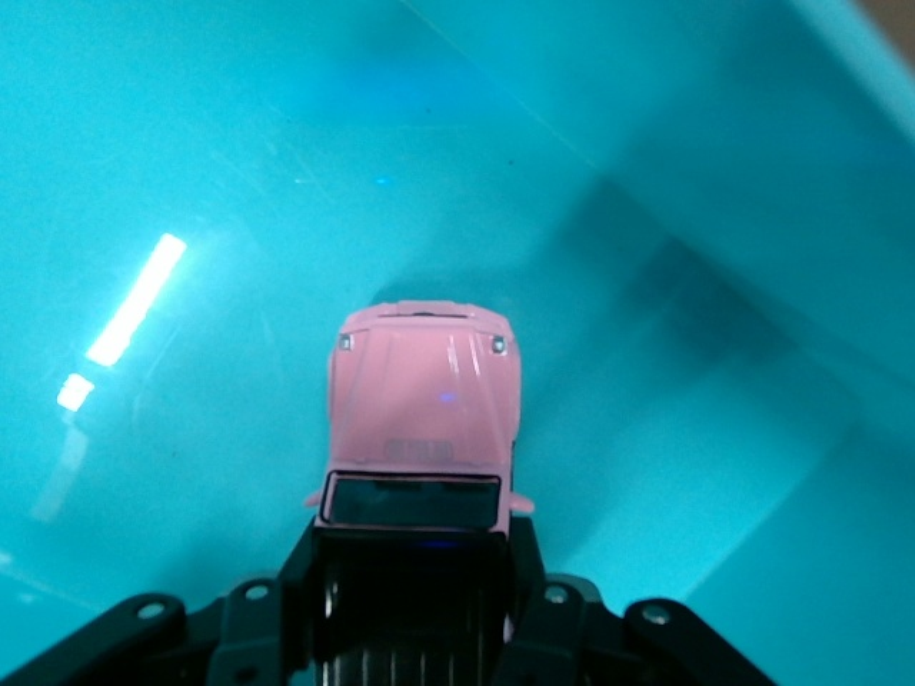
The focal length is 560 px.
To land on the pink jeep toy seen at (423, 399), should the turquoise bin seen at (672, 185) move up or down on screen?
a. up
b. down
b.
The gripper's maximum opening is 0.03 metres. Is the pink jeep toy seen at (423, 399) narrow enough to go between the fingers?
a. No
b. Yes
a.
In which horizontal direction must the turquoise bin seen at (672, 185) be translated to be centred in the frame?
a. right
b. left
b.
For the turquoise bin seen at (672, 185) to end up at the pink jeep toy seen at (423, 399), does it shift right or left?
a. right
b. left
b.
